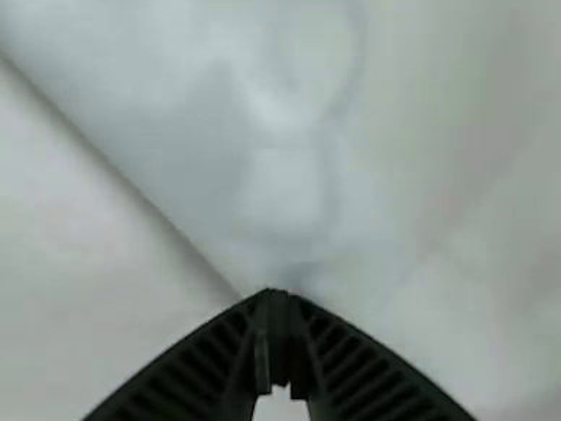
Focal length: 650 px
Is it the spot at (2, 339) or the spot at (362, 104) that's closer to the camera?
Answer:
the spot at (362, 104)
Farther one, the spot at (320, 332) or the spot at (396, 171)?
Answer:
the spot at (396, 171)
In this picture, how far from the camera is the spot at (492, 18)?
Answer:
0.132 metres
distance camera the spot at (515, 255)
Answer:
0.143 metres
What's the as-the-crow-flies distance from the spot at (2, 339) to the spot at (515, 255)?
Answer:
0.121 metres
